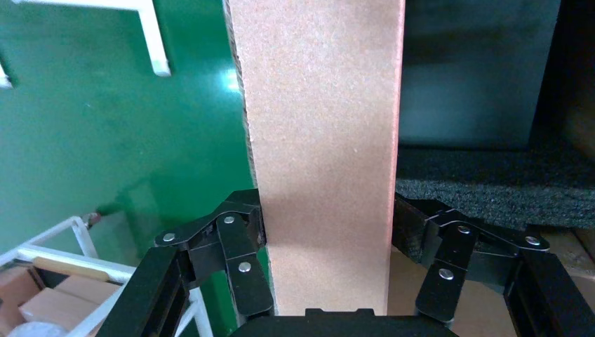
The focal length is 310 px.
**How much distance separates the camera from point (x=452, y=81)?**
It's about 33.8 cm away.

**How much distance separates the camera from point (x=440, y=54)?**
It's about 32.9 cm away.

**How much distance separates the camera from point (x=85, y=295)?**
It's about 121.0 cm away.

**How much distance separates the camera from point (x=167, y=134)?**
It's about 164.7 cm away.

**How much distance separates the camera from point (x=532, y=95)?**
It's about 32.0 cm away.

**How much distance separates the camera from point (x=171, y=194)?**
It's about 186.3 cm away.

